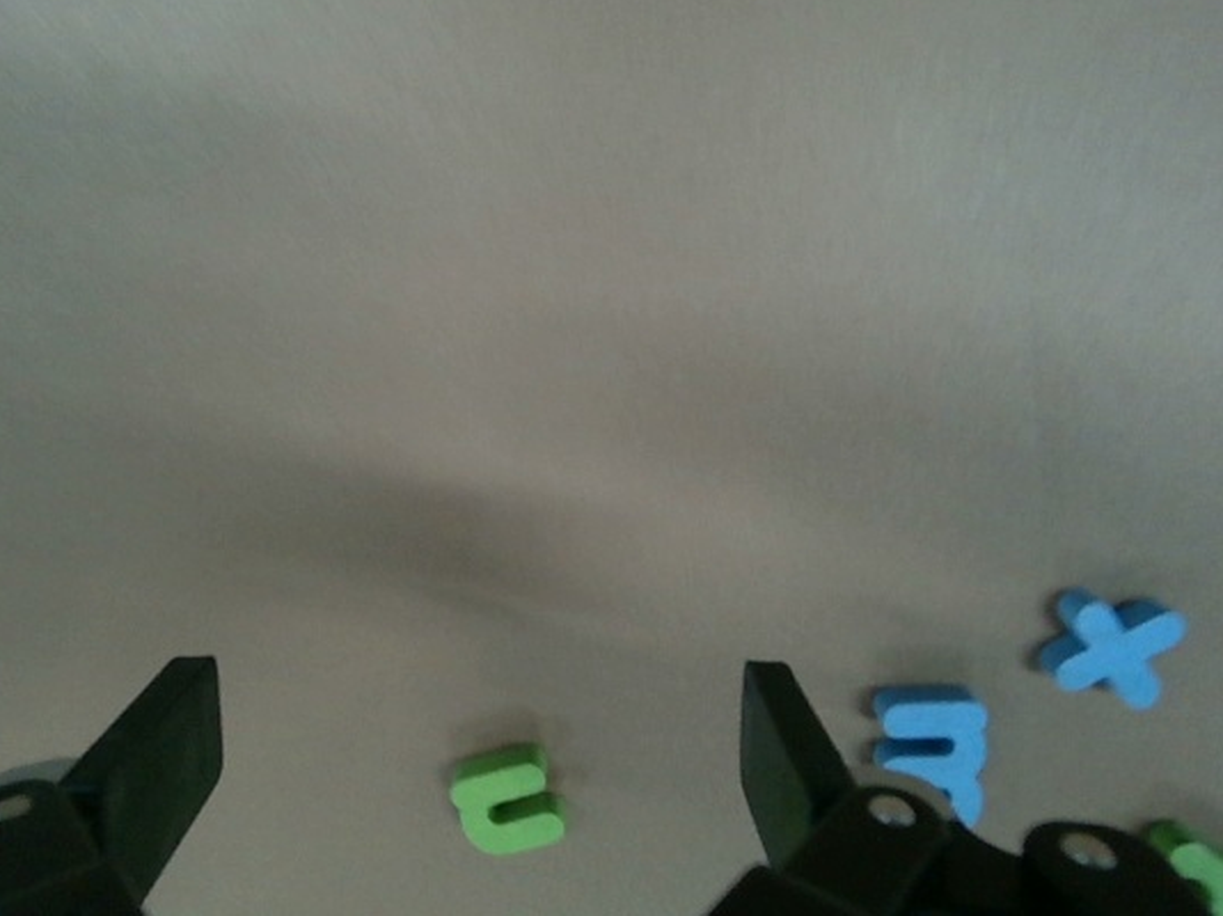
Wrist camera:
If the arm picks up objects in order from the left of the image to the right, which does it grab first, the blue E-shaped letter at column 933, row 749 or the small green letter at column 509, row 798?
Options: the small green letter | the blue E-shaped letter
the small green letter
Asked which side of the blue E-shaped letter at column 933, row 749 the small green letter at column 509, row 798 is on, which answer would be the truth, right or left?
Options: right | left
left
